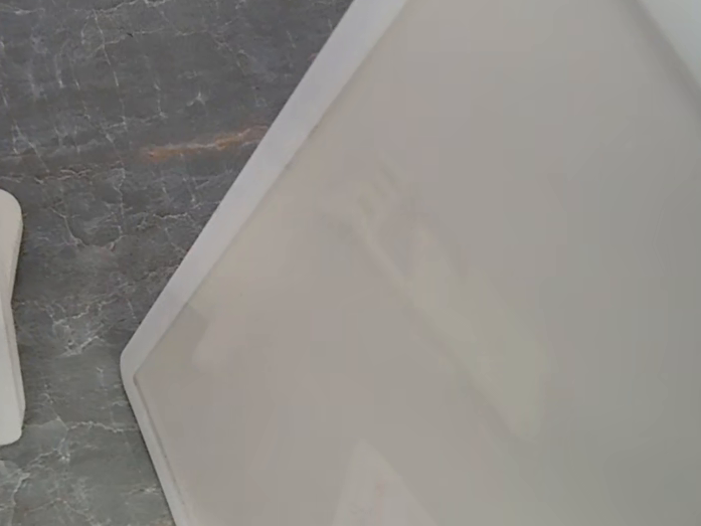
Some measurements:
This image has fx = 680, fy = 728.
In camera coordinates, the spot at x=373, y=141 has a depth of 15.2 cm.
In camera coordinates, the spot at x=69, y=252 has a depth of 28.2 cm.
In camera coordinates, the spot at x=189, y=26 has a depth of 35.5 cm.
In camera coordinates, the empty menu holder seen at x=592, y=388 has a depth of 12.7 cm.
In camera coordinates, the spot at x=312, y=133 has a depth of 16.4 cm.
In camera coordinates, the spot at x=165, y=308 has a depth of 22.5 cm.
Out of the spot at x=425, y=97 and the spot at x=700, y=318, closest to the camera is the spot at x=700, y=318.
